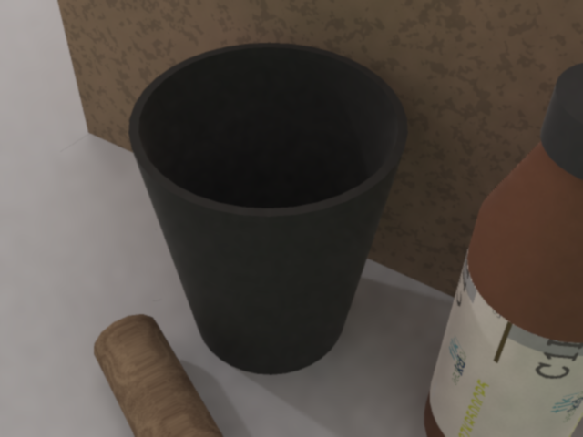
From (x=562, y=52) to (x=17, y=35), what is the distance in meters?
0.33

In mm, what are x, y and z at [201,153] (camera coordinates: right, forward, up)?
(-33, 267, 24)

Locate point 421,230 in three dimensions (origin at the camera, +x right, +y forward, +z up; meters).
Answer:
(0.051, 0.287, -0.005)

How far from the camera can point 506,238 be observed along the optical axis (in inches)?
7.07

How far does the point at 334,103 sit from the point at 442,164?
44mm

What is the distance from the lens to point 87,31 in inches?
12.66

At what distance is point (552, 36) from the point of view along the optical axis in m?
0.21

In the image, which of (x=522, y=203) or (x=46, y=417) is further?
(x=46, y=417)

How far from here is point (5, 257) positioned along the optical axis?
0.31m

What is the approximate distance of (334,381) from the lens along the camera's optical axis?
0.27 metres

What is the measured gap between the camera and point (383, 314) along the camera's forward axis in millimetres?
294

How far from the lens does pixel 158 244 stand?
319 mm

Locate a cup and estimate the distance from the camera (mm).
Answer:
(269, 157), 281 mm

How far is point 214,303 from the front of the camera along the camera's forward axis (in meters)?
0.24

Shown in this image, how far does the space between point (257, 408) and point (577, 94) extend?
159 mm

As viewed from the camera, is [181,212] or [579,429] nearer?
[181,212]

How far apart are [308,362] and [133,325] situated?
6.6 centimetres
